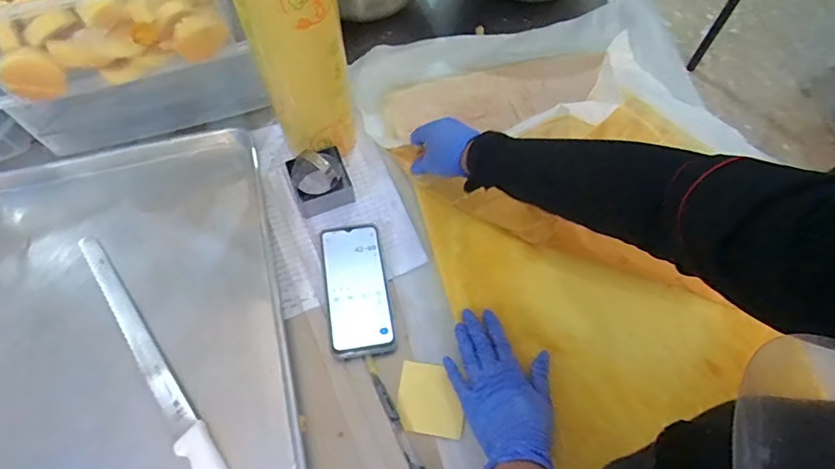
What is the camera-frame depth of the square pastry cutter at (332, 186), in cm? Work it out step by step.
Edge pixels: (298, 156), (318, 214)
Real size parallel to the image plane ≈ 8.2 cm
Size in pixels = √((318 − 298)² + (214 − 156)²) = 61 px
Focal length ≈ 500 px
Depth = focal length × real size / size in pixels = 500 × 8.2 / 61 = 67.2 cm
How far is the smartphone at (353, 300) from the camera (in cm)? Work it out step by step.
Edge pixels: (347, 227), (365, 356)
Real size parallel to the image plane ≈ 16.1 cm
Size in pixels = √((365 − 347)² + (356 − 227)²) = 130 px
Depth = focal length × real size / size in pixels = 500 × 16.1 / 130 = 61.9 cm
